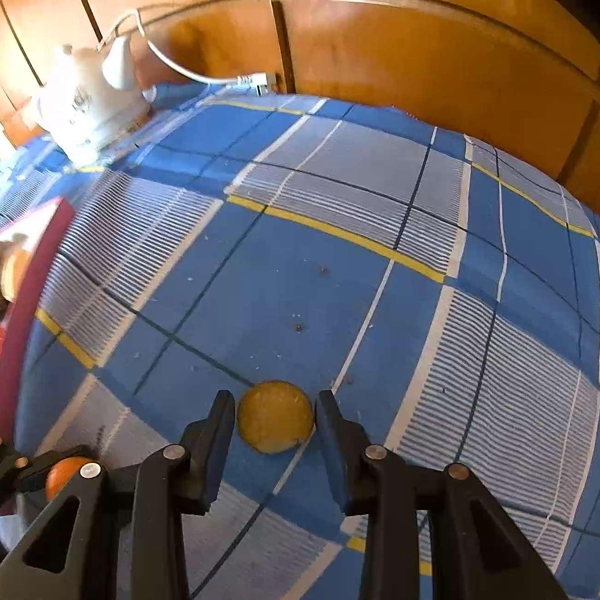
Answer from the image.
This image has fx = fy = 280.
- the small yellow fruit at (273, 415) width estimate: 29 mm.
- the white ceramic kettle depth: 233 mm.
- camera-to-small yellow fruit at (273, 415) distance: 99 mm.
